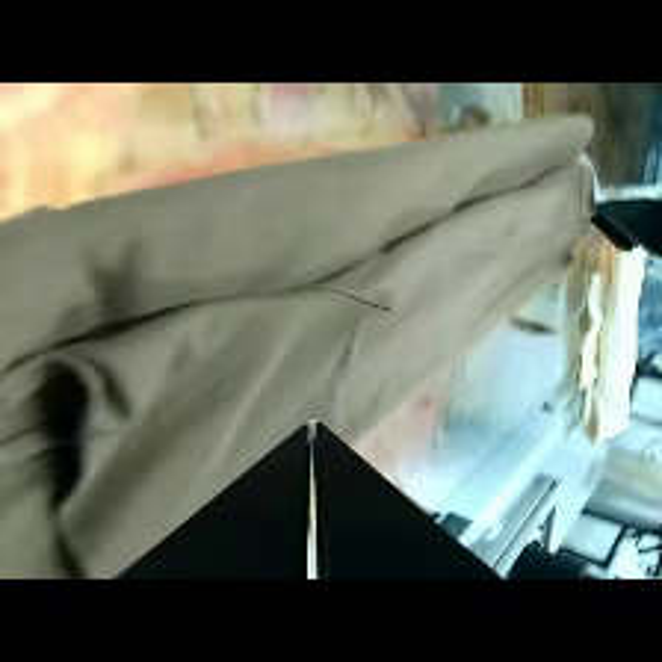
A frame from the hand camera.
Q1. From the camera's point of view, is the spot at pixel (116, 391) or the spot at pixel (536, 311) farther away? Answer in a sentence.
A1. Between the spot at pixel (536, 311) and the spot at pixel (116, 391), the one lying at greater depth is the spot at pixel (536, 311).

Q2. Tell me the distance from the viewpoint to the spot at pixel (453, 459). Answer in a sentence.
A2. By my estimate, the spot at pixel (453, 459) is 64.9 cm from the camera.

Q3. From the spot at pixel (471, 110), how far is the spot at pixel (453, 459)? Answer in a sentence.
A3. The spot at pixel (453, 459) lies at a distance from the spot at pixel (471, 110) of about 31.0 cm.

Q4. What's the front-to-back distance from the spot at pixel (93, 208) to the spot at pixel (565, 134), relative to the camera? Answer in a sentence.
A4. Depth-wise, the spot at pixel (565, 134) exceeds the spot at pixel (93, 208) by 39.9 cm.

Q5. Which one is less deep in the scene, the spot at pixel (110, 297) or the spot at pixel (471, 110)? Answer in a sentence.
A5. In the comparison between the spot at pixel (110, 297) and the spot at pixel (471, 110), the closer to the camera is the spot at pixel (110, 297).

